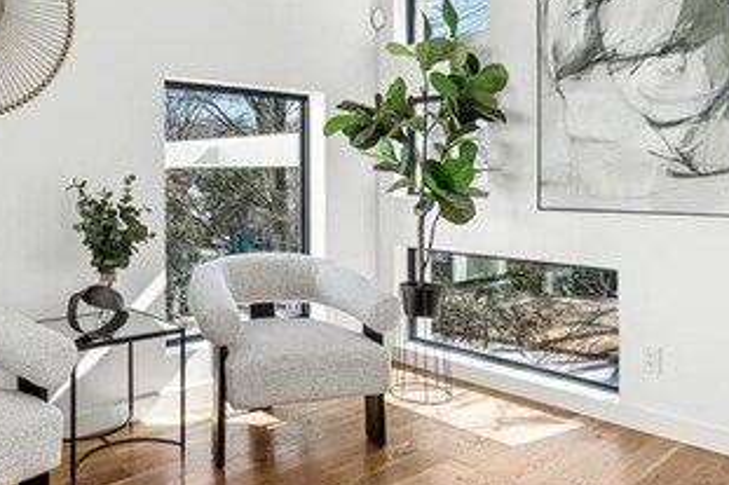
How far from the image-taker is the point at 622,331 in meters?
3.38

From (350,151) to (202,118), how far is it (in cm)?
98

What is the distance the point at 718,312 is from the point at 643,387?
0.47 meters

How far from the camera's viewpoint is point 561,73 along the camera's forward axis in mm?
3391

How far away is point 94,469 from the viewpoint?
8.26ft

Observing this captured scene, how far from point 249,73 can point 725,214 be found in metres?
2.18

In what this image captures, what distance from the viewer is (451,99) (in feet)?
11.3

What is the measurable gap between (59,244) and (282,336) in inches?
40.7

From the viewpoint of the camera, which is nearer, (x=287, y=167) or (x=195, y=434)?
(x=195, y=434)

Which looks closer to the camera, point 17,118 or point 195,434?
point 17,118

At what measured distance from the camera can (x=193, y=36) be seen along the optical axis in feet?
10.2

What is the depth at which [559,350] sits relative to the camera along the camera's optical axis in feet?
12.3

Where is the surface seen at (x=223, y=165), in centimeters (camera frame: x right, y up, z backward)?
(-78, 42, -352)

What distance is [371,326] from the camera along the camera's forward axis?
9.58ft

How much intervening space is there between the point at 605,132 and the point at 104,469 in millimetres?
2607

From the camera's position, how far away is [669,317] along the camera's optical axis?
324cm

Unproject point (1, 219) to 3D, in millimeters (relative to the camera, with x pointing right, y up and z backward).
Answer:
(-1479, 90, -2477)

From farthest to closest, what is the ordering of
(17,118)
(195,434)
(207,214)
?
(207,214) > (195,434) > (17,118)

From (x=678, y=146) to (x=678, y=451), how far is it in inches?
49.2

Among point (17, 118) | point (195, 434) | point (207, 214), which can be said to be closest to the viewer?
point (17, 118)

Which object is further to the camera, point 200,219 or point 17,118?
point 200,219

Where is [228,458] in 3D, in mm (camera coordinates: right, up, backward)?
(-571, -871, -2728)

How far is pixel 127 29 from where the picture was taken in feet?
9.33
